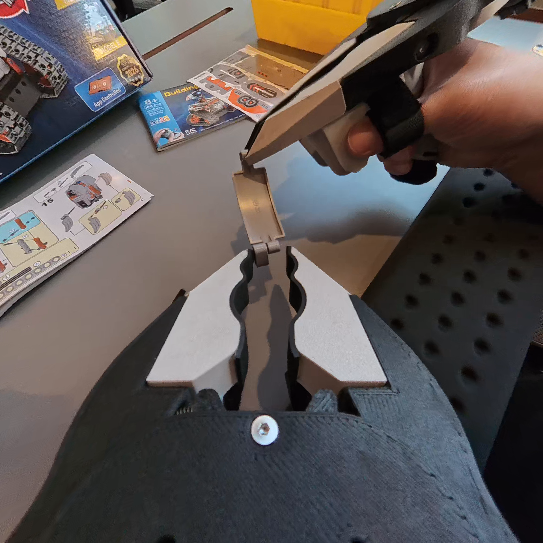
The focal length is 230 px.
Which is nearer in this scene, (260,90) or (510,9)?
(510,9)

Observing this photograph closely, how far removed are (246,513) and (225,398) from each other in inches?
5.24

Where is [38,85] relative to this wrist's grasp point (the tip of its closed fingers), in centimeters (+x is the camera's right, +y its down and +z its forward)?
(-24.9, -18.5, 9.1)

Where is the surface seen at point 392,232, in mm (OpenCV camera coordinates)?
(111, -35, 209)

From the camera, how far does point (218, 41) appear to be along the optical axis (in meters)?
0.398

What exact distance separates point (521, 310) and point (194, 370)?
20.7 cm

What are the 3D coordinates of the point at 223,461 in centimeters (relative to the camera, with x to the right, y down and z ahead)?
(-1.0, 3.8, 4.5)

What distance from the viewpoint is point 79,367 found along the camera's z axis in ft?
0.584

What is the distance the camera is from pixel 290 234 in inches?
8.53

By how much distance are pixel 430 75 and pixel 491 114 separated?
0.044m

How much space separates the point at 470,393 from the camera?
0.134m

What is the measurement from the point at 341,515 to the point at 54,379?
0.751ft

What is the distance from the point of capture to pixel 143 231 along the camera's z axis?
23.1 centimetres

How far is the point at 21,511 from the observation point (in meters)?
0.142

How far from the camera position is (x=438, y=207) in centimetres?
19.5

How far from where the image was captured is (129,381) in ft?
0.210

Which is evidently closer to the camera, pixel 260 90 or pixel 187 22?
pixel 260 90

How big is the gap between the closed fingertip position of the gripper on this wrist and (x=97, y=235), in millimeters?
194

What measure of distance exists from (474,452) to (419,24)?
0.704ft

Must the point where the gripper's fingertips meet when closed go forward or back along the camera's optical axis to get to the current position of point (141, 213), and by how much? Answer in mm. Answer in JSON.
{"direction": "forward", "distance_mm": 89}

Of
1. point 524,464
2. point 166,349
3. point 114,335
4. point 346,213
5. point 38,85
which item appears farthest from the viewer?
point 38,85

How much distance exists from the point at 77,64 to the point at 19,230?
0.649 feet

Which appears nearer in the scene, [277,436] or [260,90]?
[277,436]

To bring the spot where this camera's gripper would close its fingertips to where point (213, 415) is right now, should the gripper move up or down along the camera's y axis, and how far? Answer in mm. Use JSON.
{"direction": "down", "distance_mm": 48}

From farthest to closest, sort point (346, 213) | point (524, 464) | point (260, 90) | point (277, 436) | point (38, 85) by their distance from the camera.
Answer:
point (260, 90) > point (38, 85) > point (346, 213) > point (524, 464) > point (277, 436)

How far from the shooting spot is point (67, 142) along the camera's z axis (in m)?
0.305

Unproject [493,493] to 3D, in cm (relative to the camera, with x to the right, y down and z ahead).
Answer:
(12.0, 12.0, 12.4)
